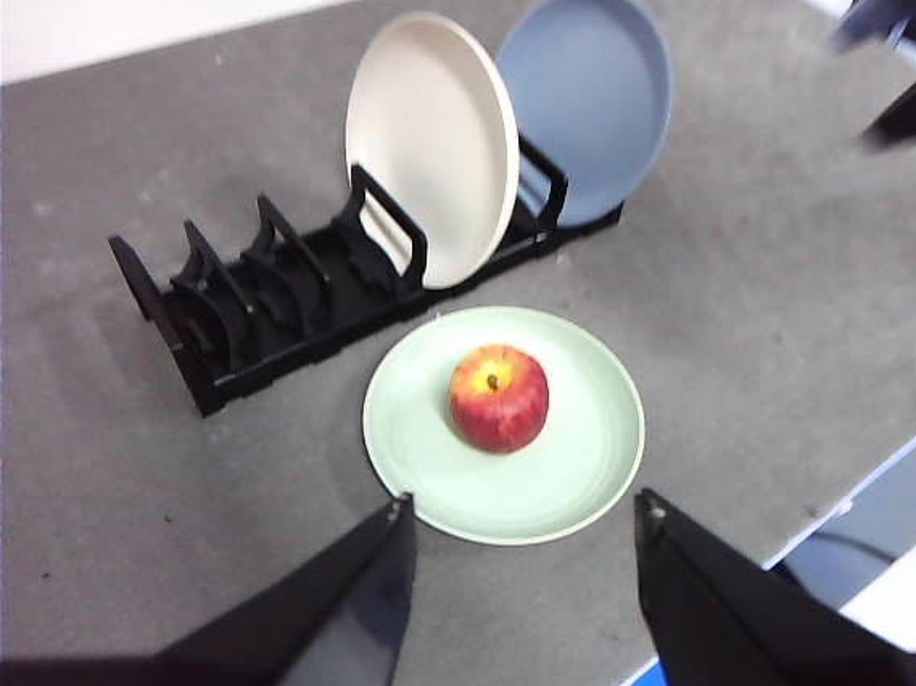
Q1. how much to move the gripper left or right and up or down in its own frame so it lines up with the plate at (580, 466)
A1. 3.8 centimeters right, 17.8 centimeters down

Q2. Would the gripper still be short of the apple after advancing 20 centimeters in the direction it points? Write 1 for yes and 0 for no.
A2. 1

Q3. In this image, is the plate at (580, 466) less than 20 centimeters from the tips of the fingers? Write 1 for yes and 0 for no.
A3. 0

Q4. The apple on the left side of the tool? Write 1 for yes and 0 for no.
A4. 1

